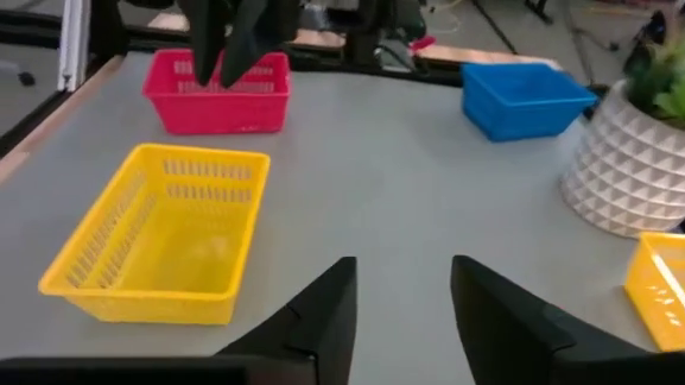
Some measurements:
According to the wrist camera, the red basket at pixel (243,108) sits relative to the claw's center line at 1.3cm up.
The lateral shift required before the jaws line up with the red basket at pixel (243,108) is 15.6cm to the left.
The lateral move that lines the hand up with the yellow basket at pixel (148,265) is 19.2cm to the left.
The red basket at pixel (243,108) has a depth from the camera of 42.2cm.
The camera is separated from the yellow basket at pixel (148,265) by 30.6cm.
